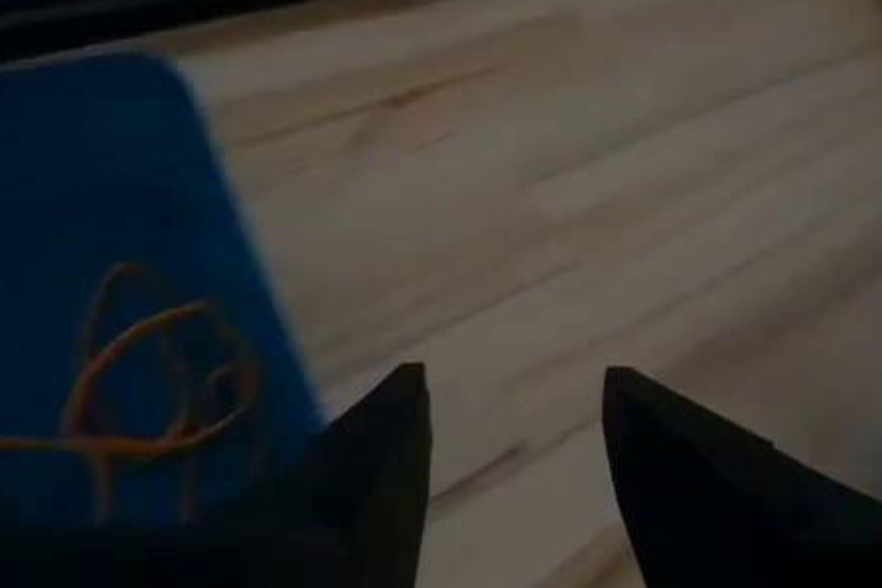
L/R offset to the blue basket at pixel <24, 176> from the tips (cm)?

17.9 centimeters to the left

Give me the range from the camera to the blue basket at pixel <24, 176>. Give it in cm.

24.2 centimeters

